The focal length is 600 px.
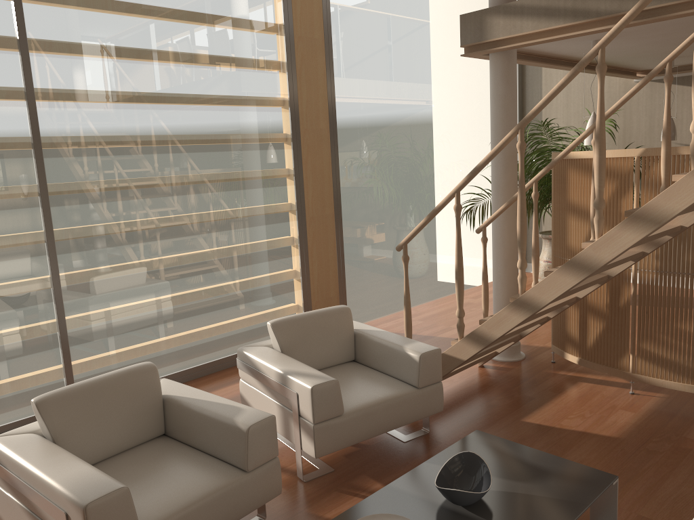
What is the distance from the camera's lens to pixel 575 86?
7.47m

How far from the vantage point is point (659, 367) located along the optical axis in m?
3.92

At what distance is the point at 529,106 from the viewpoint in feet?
26.0

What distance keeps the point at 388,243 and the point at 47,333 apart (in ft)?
11.3

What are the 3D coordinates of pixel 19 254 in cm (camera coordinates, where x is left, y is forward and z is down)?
(211, 387, -3)

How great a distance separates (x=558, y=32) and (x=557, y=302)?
1828mm

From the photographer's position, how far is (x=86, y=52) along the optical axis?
4.04 metres

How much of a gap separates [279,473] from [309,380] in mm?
505

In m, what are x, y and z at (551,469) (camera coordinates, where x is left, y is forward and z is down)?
(-0.89, 2.61, 0.91)

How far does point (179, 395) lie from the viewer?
2953 millimetres

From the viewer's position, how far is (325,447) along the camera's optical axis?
3.06 metres

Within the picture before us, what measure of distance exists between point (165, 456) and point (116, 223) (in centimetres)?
212

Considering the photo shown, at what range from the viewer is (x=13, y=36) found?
3.75 meters

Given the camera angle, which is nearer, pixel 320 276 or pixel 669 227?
pixel 669 227

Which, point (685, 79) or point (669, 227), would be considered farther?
point (685, 79)

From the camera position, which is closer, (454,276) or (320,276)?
(320,276)

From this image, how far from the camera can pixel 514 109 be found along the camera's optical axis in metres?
4.56

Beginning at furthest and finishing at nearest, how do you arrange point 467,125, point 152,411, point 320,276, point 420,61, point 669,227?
point 467,125, point 420,61, point 320,276, point 669,227, point 152,411

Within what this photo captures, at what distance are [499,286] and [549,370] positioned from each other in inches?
29.5

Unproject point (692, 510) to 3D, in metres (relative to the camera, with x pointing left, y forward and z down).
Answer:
(-1.59, 2.76, 1.15)

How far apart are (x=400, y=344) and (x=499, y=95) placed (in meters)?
2.18

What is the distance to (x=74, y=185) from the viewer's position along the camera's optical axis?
4.05 metres

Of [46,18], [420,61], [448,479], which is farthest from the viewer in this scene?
[420,61]
